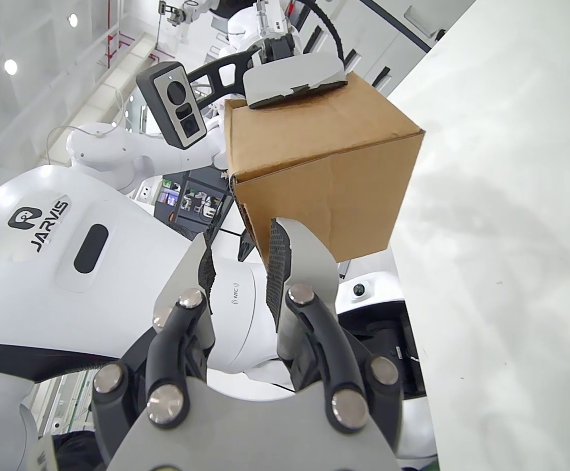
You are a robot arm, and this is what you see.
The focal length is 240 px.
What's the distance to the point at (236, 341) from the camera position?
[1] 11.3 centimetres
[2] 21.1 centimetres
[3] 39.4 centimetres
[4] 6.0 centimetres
3

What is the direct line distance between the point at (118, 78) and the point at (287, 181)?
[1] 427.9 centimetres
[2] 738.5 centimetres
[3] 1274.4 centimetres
2

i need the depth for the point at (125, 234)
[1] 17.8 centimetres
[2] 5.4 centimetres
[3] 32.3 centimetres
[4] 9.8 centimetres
3

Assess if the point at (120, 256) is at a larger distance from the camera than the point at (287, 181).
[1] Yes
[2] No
1

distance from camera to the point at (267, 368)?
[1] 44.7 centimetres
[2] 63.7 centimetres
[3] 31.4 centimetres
1

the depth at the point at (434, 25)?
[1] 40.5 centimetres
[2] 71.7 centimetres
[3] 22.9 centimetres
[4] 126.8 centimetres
2

